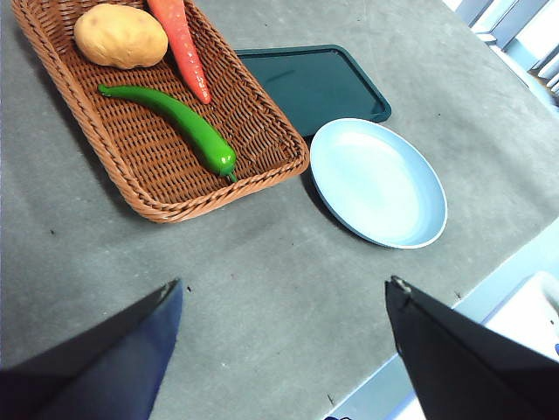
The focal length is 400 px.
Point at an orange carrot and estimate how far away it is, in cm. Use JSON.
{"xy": [181, 44], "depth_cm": 44.7}
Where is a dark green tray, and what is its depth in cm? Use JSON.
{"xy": [314, 82], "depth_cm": 59.4}
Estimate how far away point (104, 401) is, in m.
0.09
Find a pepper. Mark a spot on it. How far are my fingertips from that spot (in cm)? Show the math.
Where the fingertips would meet: pixel (285, 290), depth: about 13.3 cm
Pepper: pixel (179, 122), depth: about 40.7 cm
Ahead = object depth - fingertip depth = 40.7 - 13.3 = 27.4 cm
Right of the fingertips: about -10.9 cm
Down from the fingertips: about -11.7 cm
Total distance = sqrt(ahead^2 + right^2 + down^2) = sqrt(27.4^2 + (-10.9)^2 + (-11.7)^2) = 31.7 cm
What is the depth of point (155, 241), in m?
0.37
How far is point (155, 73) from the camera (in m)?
0.46
